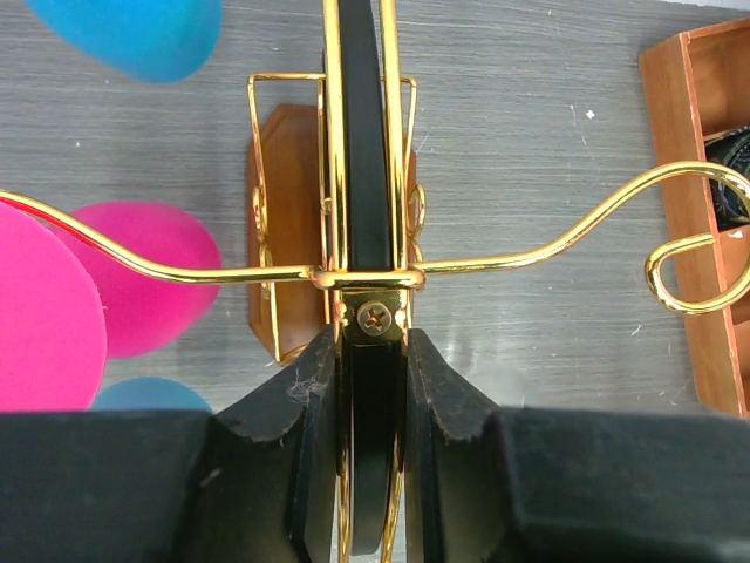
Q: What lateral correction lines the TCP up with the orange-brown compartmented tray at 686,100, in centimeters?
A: 26.3 to the right
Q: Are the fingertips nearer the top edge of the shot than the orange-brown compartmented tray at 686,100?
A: no
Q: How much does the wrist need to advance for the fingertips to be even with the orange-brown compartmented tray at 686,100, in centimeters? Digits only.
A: 28.2
